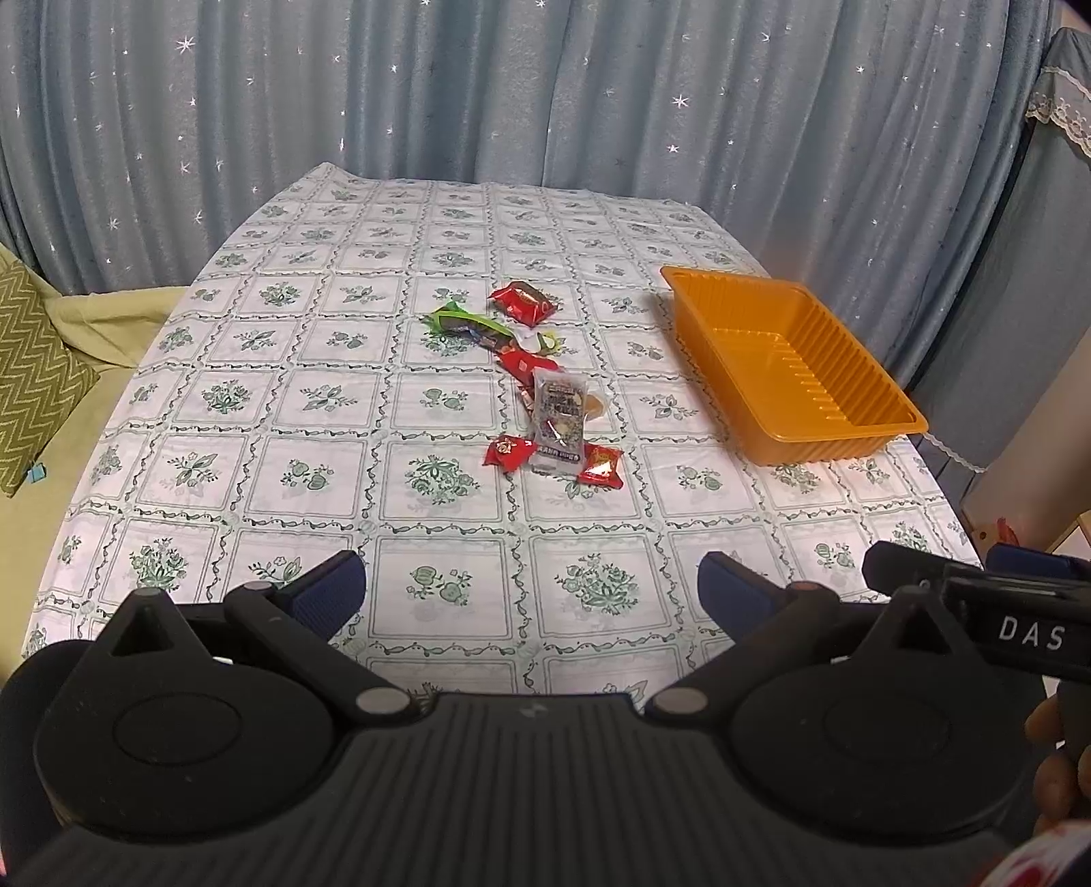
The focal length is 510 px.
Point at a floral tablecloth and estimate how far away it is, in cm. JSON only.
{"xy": [314, 478], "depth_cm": 35.2}
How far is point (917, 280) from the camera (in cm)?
109.9
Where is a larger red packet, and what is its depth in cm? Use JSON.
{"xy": [522, 302], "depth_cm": 52.1}
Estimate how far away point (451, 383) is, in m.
0.447
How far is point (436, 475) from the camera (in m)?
0.370
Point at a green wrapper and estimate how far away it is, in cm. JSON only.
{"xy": [464, 323], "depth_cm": 47.6}
